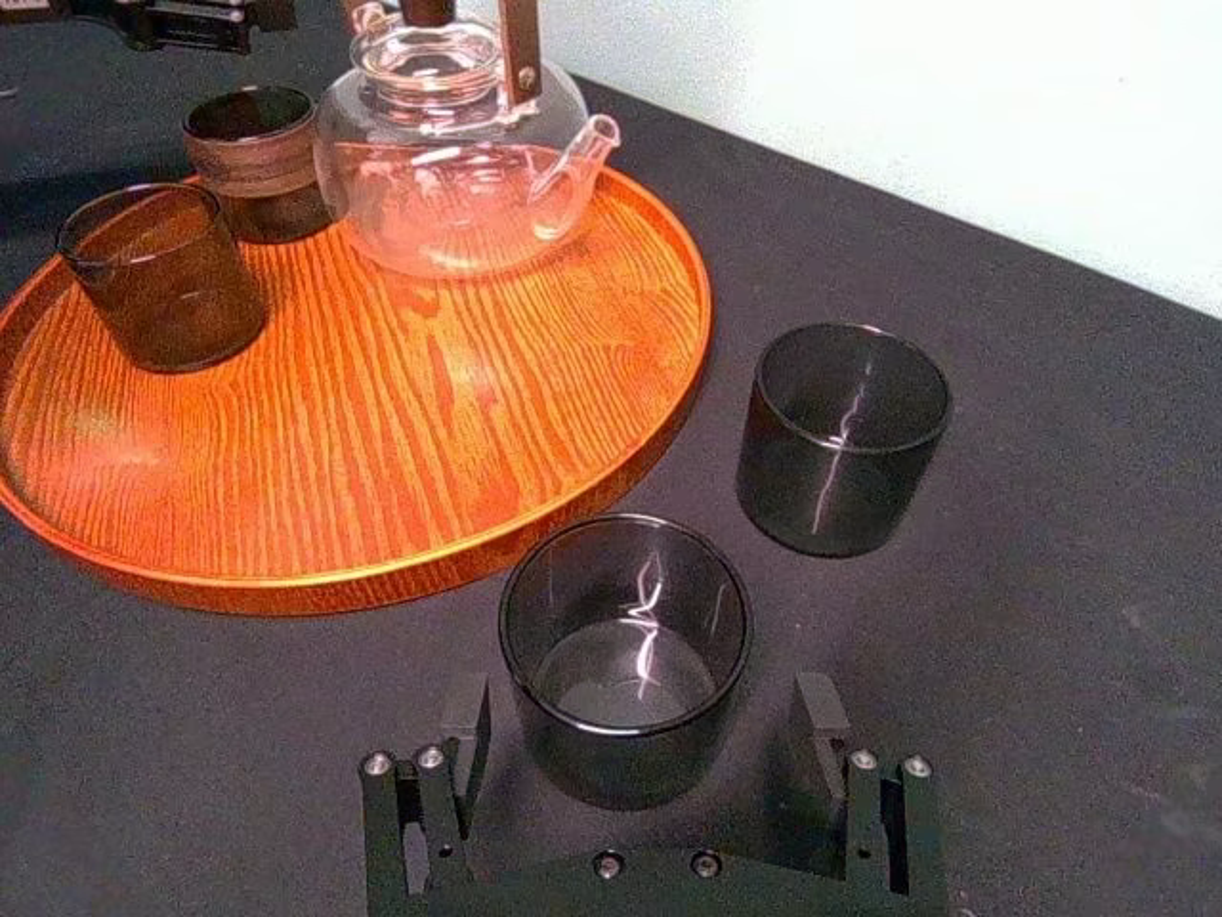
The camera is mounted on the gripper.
What does the dark cup at pixel x=850, y=405 measure across? Reply in plain English.
Answer:
About 0.060 m across.
how long the dark cup at pixel x=850, y=405 is? Reply in plain English.
Answer:
Probably 0.084 m.
The spout at pixel x=562, y=191 from the round orange-brown tray at pixel x=409, y=428, distance? Reply in plain English.
Answer:
Roughly 0.132 m.
